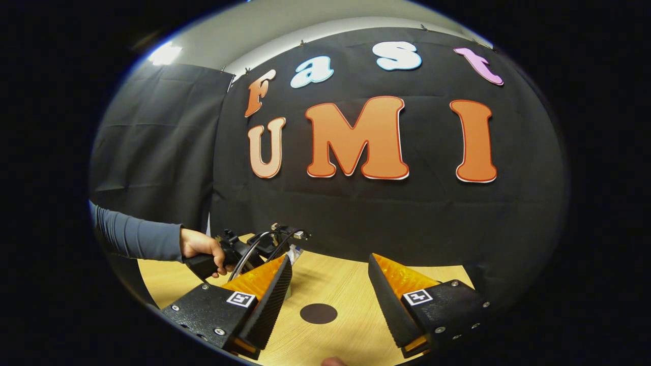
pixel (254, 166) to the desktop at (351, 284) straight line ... 75 cm
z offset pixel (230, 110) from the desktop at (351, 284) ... 37 cm
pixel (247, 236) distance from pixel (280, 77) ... 103 cm
